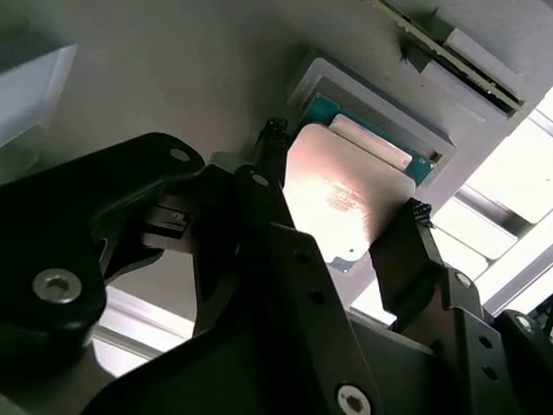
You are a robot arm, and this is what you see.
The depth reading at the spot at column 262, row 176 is 113 millimetres.
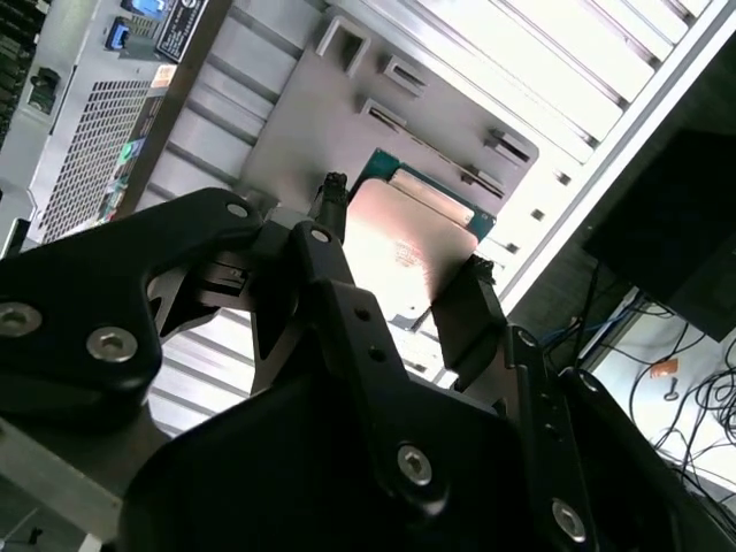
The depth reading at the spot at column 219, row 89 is 369 millimetres.
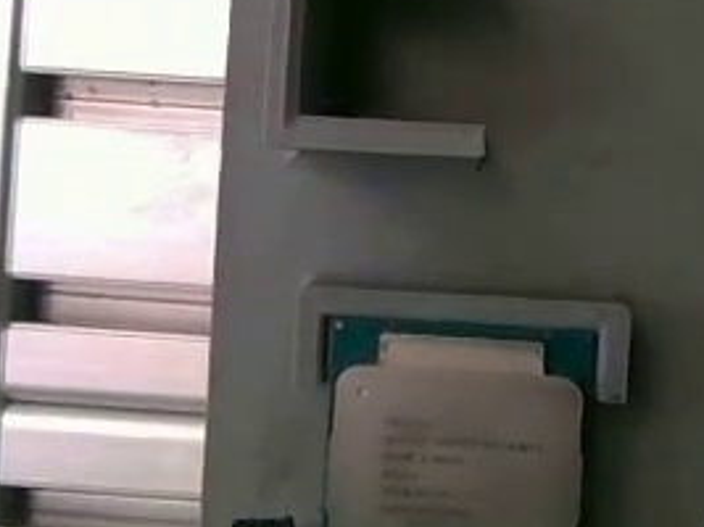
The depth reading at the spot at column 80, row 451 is 212 millimetres.
